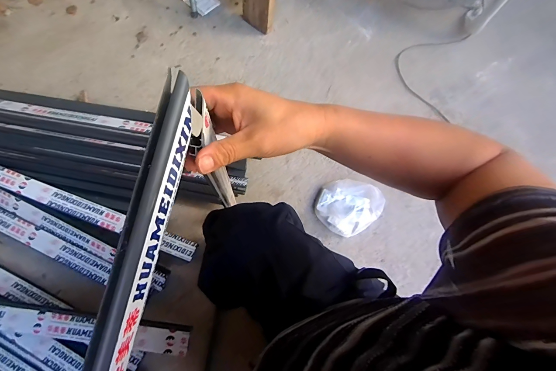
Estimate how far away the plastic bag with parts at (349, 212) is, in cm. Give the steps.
Edges: (313, 207), (384, 207)
Physical span ~ 22.9 cm
Span in pixels = 384 - 313 = 71 px
Focal length ~ 270 px
Distance from the camera = focal length * physical span / span in pixels = 270 * 22.9 / 71 = 87.1 cm
